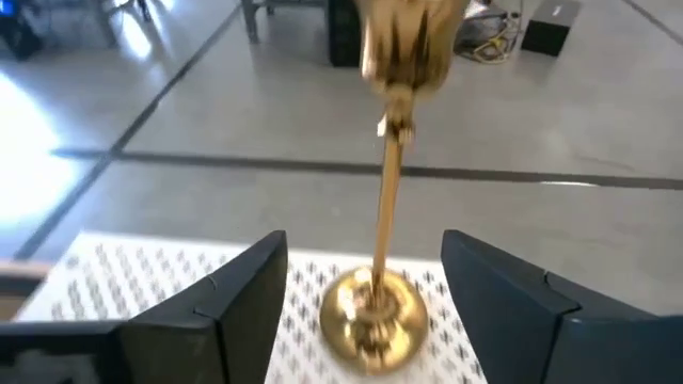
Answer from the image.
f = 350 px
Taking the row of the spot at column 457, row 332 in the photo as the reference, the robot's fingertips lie above it.
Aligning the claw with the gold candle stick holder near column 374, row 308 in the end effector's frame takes 1 cm right and 8 cm down.
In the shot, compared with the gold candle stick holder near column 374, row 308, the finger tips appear higher.
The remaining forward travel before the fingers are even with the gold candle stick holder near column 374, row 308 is 7 cm.
